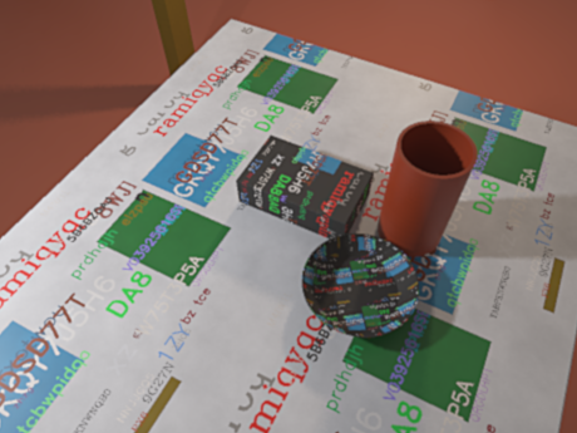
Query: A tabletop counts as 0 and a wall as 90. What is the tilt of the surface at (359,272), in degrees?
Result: 0°.
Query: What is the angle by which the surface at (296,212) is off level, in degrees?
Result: 89°.
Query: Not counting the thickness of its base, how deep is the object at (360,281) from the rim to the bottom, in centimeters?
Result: 2 centimeters.
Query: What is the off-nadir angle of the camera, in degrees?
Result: 36°.
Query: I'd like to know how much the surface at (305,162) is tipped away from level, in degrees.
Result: 0°.
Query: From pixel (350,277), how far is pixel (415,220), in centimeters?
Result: 9 centimeters.
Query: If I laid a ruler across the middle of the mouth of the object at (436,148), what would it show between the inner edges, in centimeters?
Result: 7 centimeters.
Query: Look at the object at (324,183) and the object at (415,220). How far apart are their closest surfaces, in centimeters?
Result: 2 centimeters.
